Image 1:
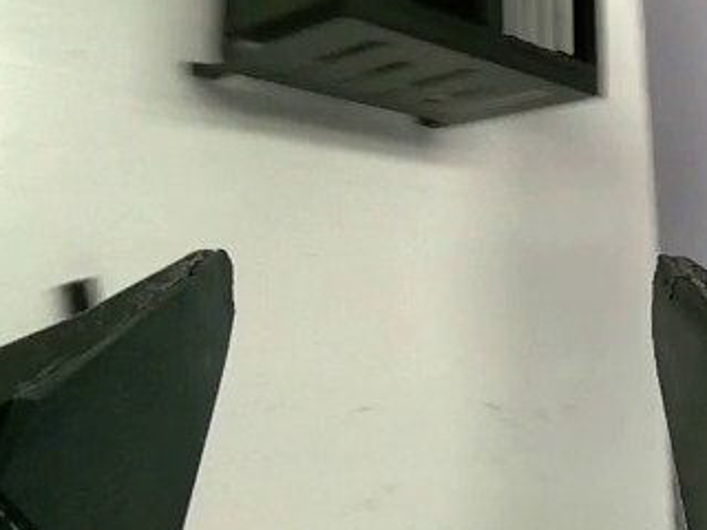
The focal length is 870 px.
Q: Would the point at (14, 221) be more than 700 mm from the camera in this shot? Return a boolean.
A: False
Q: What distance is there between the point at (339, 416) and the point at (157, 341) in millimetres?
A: Around 395 mm
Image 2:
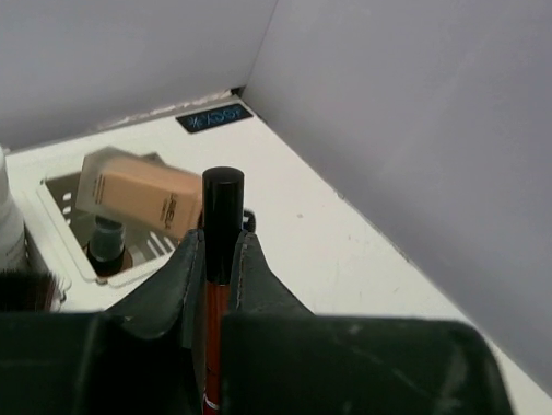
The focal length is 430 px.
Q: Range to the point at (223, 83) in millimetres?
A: Around 594 mm
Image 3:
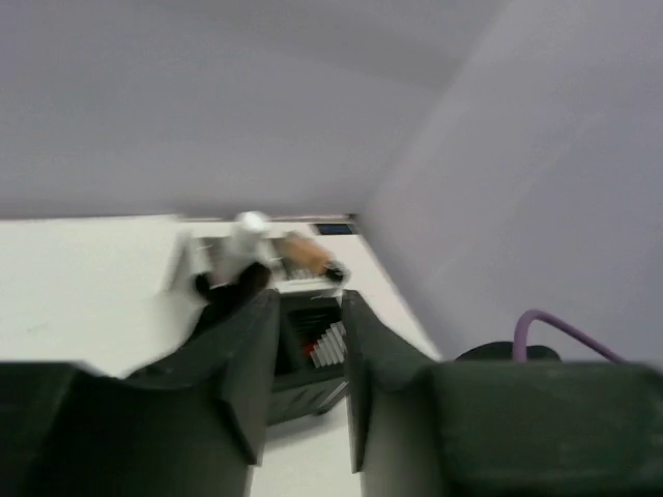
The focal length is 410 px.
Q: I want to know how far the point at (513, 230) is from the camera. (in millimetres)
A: Around 674 mm
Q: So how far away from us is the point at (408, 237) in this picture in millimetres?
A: Around 844 mm
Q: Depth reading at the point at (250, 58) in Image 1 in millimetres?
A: Around 420 mm
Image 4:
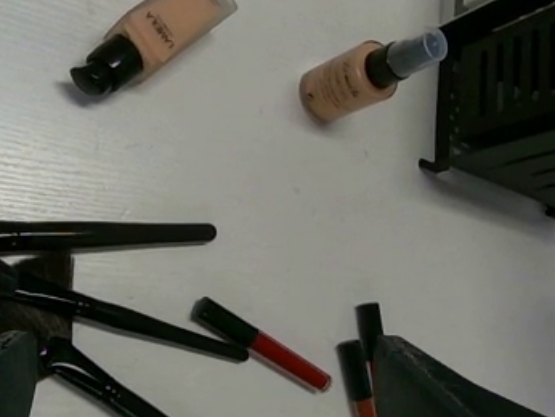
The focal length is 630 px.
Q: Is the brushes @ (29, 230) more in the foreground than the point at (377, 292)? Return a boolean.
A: True
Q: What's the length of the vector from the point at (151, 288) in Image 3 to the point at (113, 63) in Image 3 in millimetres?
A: Around 288 mm
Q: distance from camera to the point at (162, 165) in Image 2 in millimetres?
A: Around 243 mm
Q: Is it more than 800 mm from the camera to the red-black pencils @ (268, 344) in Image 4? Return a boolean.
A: False
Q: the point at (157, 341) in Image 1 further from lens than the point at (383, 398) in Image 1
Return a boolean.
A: False
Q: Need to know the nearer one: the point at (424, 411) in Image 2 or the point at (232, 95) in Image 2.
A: The point at (424, 411) in Image 2
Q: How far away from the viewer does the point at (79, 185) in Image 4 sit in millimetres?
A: Around 320 mm
